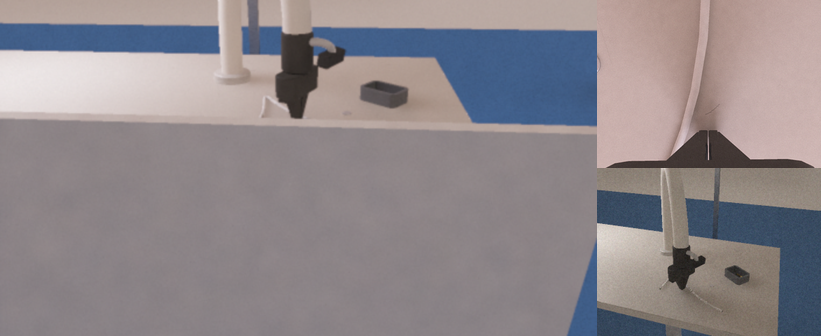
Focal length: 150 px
> From the camera, how far is pixel 608,129?
0.133 metres
> Distance, pixel 618,35 to pixel 762,21?
0.110 metres
> At what distance from the camera does pixel 624,105 appear?
0.129 metres
> Camera-to-pixel 642,148 range?
0.136 metres
> Pixel 762,21 is how far from the camera?
0.118 metres
> How far off is pixel 669,141 from whoever took this picture?
0.135 metres
